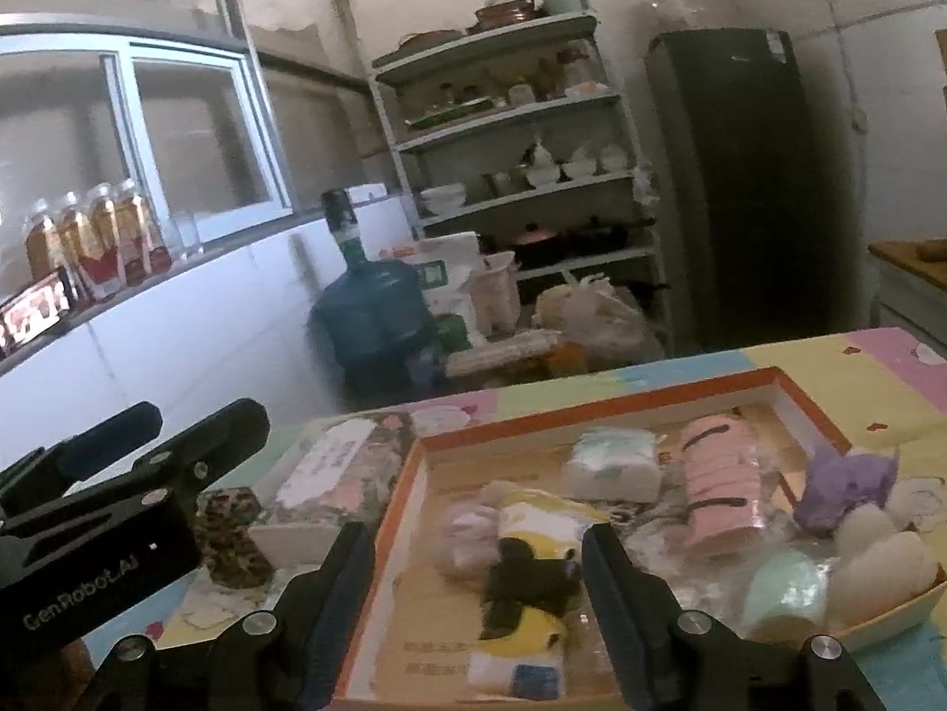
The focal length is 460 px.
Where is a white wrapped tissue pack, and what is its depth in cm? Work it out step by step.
Position in the image: (612, 469)
Edges: (566, 463), (660, 467)
Apparent size = √((660 - 566)² + (467 - 463)²) = 94 px
Actual size ≈ 5.2 cm
Depth = focal length × actual size / apparent size = 460 × 5.2 / 94 = 25.4 cm
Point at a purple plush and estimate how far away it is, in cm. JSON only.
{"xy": [845, 492], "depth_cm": 17.3}
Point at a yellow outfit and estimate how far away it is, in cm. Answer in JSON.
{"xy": [530, 574], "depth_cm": 19.8}
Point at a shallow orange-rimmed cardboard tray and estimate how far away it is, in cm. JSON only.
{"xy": [612, 409], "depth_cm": 33.9}
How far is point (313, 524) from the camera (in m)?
0.269
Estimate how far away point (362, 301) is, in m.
1.008
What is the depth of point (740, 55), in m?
1.123
